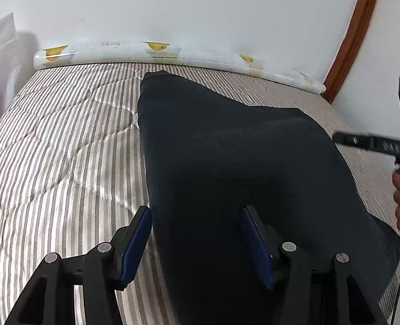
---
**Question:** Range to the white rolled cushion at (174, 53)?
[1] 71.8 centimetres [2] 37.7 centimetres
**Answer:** [2]

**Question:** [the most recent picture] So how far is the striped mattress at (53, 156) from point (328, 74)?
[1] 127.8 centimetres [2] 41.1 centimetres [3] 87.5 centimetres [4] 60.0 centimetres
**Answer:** [3]

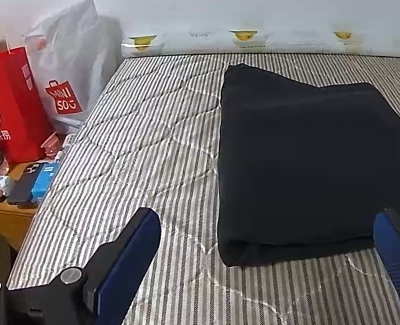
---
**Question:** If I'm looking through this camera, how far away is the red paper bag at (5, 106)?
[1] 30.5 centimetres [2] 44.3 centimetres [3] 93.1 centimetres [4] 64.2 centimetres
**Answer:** [4]

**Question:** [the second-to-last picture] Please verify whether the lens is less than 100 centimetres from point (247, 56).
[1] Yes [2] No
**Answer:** [1]

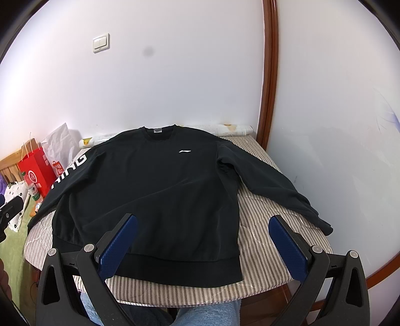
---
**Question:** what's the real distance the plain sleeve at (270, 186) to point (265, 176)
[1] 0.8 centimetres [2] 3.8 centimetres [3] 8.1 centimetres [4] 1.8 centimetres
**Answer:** [2]

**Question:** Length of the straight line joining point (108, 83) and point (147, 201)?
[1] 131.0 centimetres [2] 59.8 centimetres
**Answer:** [2]

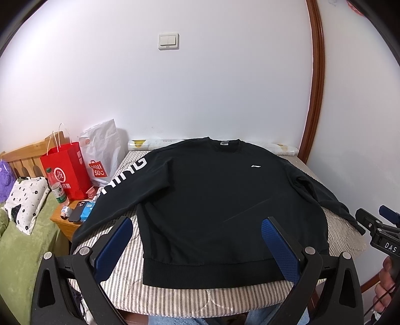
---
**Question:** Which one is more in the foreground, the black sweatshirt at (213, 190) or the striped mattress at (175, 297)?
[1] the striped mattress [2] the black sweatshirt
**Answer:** [1]

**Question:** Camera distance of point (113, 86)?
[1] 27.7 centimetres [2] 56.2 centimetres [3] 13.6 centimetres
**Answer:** [2]

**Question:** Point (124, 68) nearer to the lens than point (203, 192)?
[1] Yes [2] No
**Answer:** [2]

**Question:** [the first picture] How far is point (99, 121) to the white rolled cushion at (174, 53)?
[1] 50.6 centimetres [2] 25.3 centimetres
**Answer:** [2]

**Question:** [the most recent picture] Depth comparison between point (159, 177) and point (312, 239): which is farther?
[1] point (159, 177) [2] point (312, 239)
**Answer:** [1]

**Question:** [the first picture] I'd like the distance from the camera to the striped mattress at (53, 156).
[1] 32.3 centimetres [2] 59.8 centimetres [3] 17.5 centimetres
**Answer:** [3]

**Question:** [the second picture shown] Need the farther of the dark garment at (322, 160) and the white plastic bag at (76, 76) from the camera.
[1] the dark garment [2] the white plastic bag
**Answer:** [2]

